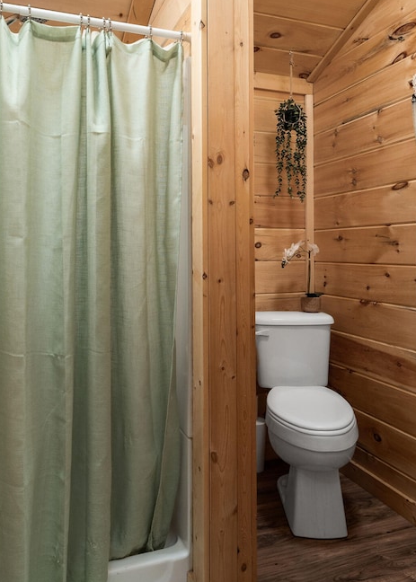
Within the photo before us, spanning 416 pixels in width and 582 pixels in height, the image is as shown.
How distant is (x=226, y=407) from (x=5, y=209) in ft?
2.96

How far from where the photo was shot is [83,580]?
141 centimetres

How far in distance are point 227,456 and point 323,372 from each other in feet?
3.30

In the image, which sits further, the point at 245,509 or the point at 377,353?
the point at 377,353

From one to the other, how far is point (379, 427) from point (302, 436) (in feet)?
2.01

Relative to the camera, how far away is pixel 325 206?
2484mm

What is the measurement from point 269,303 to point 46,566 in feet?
5.18

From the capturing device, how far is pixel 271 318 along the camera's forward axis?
2198 mm

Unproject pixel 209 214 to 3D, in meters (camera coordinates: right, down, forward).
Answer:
(0.00, -0.24, 1.35)

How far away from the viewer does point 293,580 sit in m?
1.65

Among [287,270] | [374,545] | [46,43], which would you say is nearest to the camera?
[46,43]

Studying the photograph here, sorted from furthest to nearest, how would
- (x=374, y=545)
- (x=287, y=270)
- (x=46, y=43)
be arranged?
(x=287, y=270)
(x=374, y=545)
(x=46, y=43)

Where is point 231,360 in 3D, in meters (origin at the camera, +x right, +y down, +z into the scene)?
(0.07, 0.22, 1.41)

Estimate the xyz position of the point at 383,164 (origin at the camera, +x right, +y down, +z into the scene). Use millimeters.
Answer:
(833, -606, 2070)

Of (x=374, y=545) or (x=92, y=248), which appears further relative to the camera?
(x=374, y=545)

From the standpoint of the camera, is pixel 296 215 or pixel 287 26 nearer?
pixel 287 26

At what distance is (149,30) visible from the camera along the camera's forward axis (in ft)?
4.63

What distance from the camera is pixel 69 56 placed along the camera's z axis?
1303mm

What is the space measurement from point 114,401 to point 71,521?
0.38 metres

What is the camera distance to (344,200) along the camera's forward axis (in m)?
2.33

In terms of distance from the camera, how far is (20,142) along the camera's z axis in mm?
1225

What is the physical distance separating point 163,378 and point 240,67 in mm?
1059

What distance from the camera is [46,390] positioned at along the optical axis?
1337 millimetres
